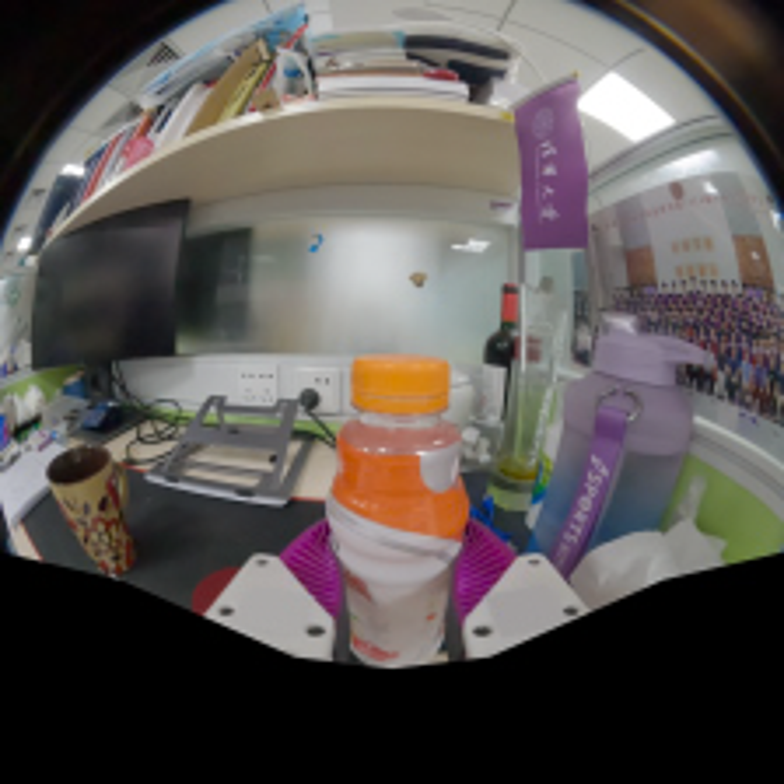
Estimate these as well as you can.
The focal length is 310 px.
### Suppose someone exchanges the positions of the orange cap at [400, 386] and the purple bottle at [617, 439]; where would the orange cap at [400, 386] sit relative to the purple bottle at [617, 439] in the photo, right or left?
right

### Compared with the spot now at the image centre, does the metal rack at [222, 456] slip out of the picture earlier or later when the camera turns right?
earlier

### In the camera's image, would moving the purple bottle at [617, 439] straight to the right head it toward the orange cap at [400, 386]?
no

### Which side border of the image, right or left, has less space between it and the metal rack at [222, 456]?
left

